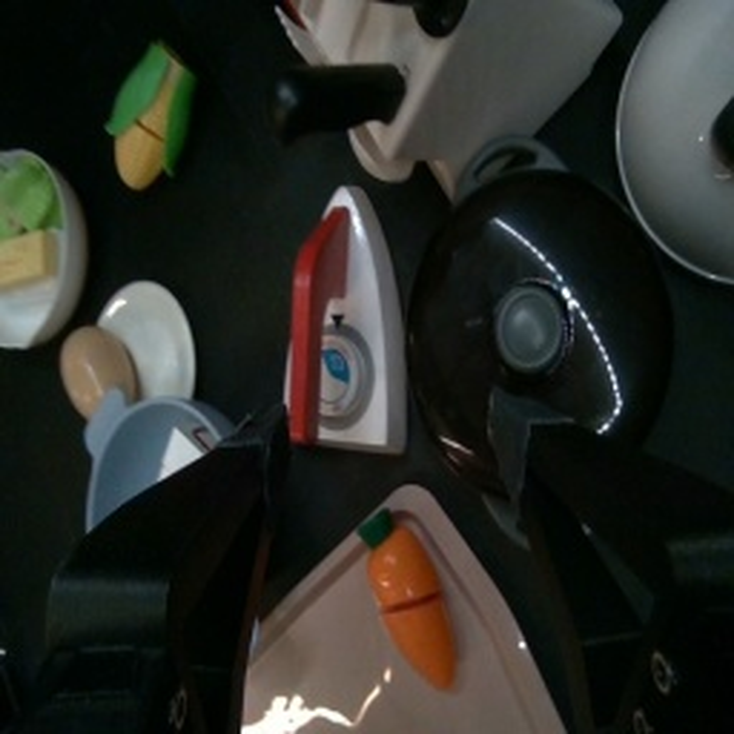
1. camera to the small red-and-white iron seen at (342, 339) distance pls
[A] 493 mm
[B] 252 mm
[B]
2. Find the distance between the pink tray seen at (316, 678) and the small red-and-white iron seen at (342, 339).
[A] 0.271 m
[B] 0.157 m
[B]
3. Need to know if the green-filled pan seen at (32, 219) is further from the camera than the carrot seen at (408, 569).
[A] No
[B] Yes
[B]
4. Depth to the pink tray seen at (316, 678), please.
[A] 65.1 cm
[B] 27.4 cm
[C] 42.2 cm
[B]
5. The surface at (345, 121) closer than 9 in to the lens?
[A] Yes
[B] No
[A]
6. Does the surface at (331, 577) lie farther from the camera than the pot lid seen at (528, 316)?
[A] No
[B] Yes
[B]
